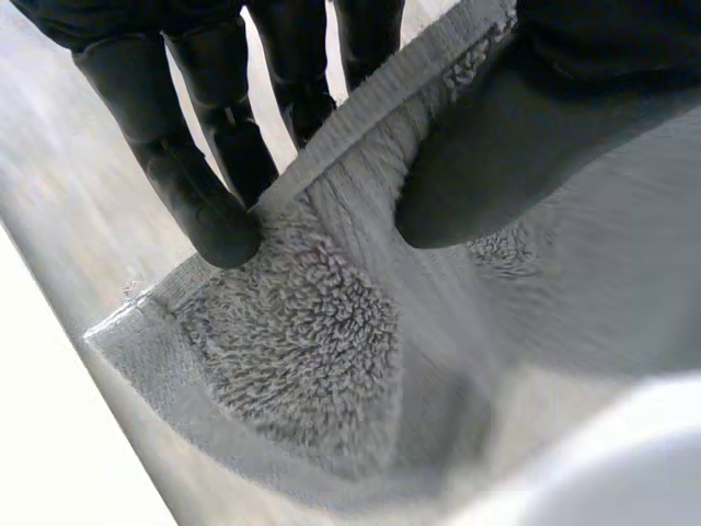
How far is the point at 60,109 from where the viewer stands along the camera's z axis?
0.54 metres

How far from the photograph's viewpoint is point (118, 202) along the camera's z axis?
553 mm

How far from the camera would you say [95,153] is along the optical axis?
21.61 inches

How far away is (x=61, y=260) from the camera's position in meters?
0.55

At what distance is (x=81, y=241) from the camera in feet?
1.81
